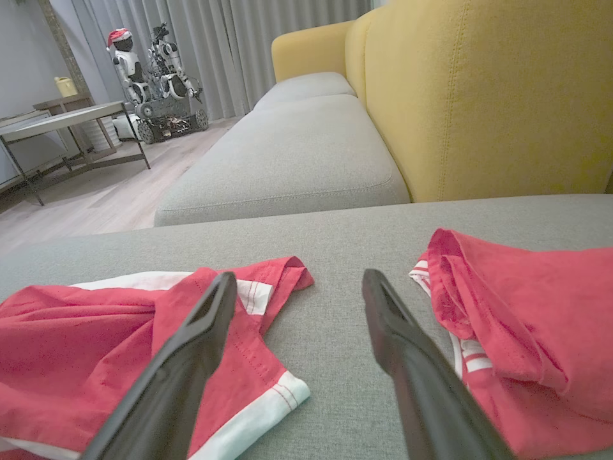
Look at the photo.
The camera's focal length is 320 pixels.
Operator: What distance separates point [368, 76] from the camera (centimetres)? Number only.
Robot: 131.1
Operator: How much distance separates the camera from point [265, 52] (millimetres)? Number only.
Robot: 3417
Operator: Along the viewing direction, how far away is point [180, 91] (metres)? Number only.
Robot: 3.191
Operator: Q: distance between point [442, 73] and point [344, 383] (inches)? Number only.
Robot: 19.1
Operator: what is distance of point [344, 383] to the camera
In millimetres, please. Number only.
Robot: 211
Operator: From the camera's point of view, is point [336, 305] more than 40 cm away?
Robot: no
